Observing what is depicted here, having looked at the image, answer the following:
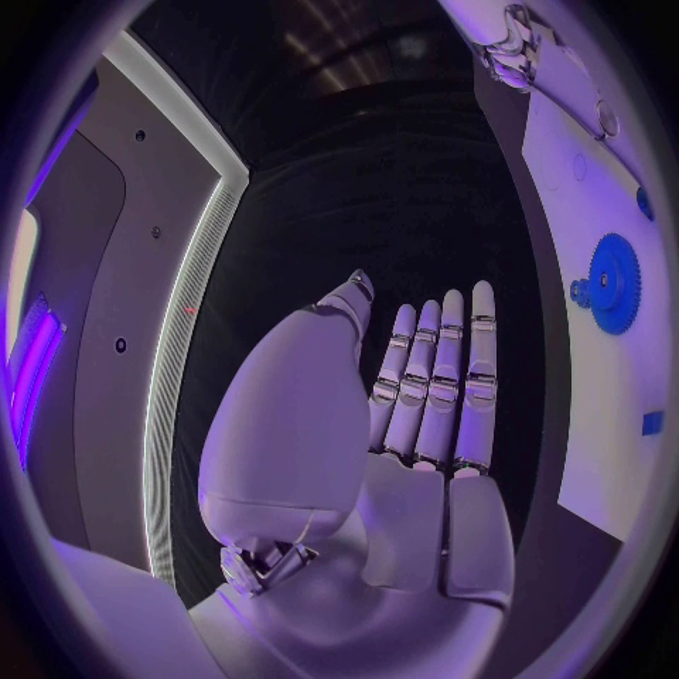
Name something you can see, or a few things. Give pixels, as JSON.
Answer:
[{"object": "blue gear", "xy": [611, 280]}]

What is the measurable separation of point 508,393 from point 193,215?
6.033 ft

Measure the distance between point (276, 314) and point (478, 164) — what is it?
1.069 metres

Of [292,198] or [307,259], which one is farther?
[292,198]

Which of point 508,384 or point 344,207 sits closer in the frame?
point 508,384

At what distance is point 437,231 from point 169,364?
4.995 feet

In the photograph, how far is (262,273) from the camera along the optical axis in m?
0.915

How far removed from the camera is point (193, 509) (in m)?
0.674

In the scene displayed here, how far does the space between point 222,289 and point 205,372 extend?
42.2 centimetres

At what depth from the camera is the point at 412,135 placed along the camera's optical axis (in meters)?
0.795

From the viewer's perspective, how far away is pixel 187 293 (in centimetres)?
102.8

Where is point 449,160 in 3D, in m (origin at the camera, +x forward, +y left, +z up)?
(0.663, -0.495, 0.665)

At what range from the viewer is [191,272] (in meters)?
1.050

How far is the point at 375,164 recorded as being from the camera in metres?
0.823

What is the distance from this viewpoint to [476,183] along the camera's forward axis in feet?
1.923

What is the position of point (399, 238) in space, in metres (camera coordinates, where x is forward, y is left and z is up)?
(0.660, -0.212, 0.301)

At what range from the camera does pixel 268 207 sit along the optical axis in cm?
110.0

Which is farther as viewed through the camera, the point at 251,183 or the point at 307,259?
the point at 251,183
